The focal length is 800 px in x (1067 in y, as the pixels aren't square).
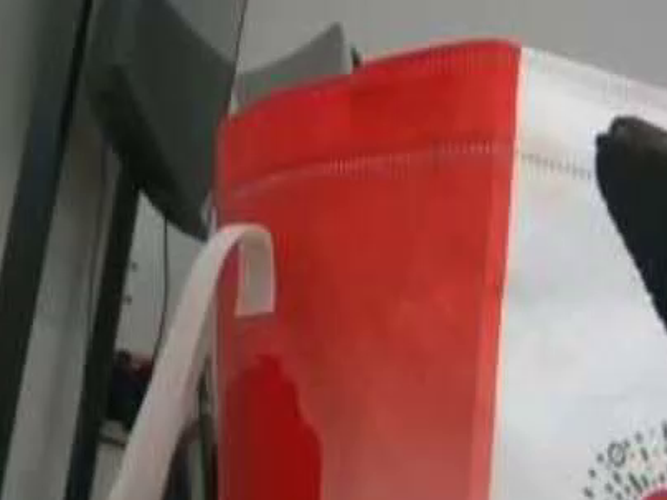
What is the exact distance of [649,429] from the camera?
227 mm

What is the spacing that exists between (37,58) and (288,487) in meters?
0.94

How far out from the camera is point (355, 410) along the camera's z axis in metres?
0.24

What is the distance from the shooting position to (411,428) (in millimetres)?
235

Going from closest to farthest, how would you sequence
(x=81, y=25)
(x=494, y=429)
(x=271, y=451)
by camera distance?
(x=494, y=429), (x=271, y=451), (x=81, y=25)

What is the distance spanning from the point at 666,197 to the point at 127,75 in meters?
0.70

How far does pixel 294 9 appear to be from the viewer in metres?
2.76

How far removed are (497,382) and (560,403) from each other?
0.64 inches

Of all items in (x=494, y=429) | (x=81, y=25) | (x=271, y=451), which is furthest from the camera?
(x=81, y=25)

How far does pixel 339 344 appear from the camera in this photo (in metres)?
0.25

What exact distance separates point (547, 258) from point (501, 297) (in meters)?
0.02

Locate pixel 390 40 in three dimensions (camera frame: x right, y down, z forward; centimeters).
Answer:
(19.7, -55.4, 282.2)

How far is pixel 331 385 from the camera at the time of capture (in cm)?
25.1

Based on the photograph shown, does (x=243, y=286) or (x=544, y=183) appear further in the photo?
(x=243, y=286)

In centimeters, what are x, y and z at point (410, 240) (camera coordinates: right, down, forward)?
(2.2, -0.2, 24.1)

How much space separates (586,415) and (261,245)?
0.11 m

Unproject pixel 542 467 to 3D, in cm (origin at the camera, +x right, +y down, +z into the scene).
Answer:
(5.3, 4.2, 22.3)

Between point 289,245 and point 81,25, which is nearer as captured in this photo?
point 289,245

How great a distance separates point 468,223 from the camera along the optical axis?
0.24 metres

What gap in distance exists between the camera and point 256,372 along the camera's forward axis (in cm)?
27.3

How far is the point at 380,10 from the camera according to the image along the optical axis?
2793 mm

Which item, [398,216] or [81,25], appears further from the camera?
[81,25]

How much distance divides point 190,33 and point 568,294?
2.976 feet
